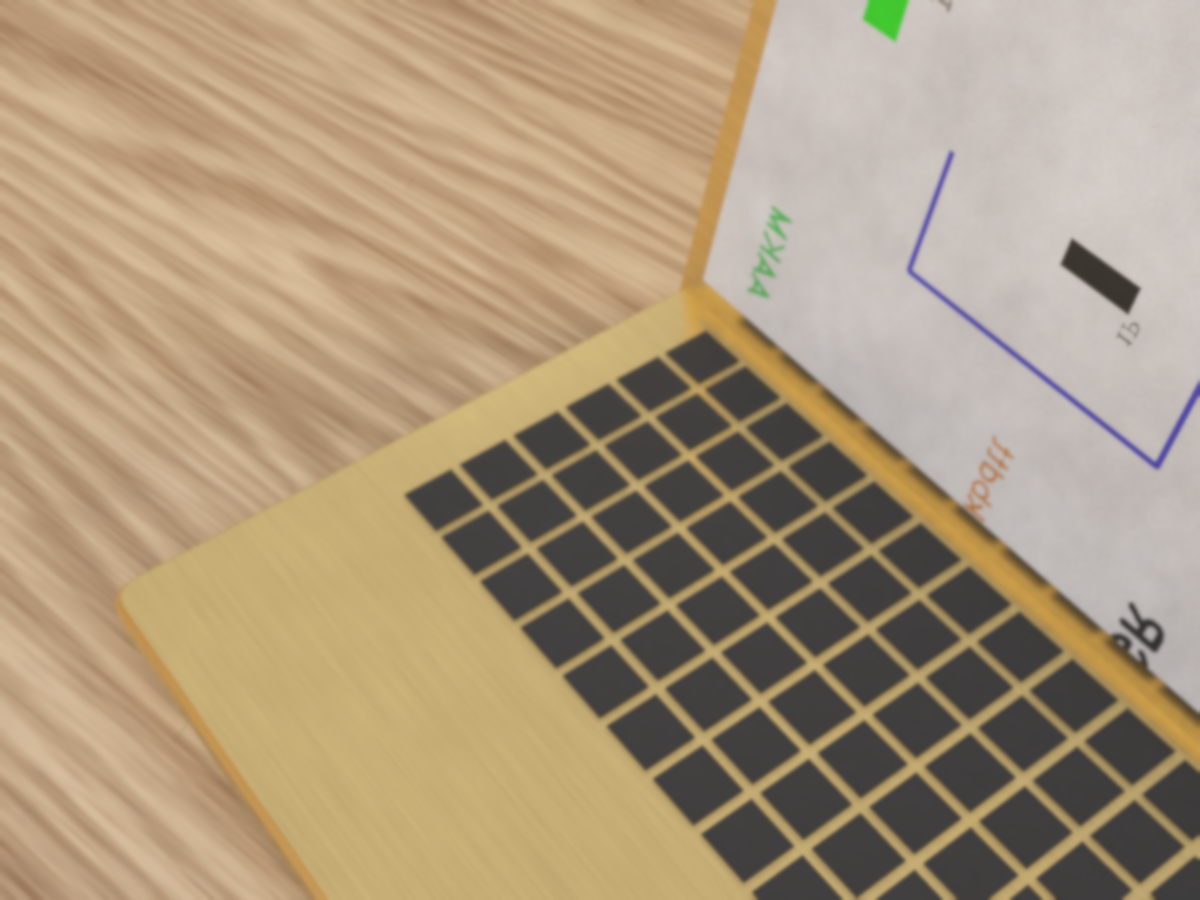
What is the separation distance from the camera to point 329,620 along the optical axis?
451mm

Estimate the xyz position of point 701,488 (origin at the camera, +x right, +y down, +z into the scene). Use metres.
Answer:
(0.029, 0.011, 0.482)

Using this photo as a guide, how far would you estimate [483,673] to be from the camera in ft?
1.45

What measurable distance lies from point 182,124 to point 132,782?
27.0 cm

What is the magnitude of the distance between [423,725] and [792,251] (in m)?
0.17

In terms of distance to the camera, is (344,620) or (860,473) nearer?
(344,620)

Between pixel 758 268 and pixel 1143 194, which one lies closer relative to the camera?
pixel 1143 194

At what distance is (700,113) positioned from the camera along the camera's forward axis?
24.23 inches

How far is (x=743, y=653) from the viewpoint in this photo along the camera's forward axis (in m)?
0.45

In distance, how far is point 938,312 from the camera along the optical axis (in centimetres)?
45.3

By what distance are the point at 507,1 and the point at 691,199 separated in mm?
135

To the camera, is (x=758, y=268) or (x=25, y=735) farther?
(x=758, y=268)

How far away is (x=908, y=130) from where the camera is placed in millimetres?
441

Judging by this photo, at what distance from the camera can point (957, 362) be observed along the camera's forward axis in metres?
0.45

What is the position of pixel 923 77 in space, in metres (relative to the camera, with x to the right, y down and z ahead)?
(0.083, -0.095, 0.432)

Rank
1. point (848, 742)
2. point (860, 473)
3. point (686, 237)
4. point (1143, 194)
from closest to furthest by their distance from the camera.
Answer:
1. point (1143, 194)
2. point (848, 742)
3. point (860, 473)
4. point (686, 237)

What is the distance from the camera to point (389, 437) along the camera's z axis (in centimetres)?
51.0

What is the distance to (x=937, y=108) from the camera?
0.43 metres

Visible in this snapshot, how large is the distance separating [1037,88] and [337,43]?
32.0cm

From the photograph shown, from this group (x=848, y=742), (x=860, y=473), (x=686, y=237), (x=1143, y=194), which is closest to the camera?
(x=1143, y=194)

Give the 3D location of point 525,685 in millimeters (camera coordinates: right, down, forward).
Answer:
(-19, 61, 438)

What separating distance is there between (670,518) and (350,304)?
14.1 cm

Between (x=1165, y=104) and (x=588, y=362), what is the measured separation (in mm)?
196
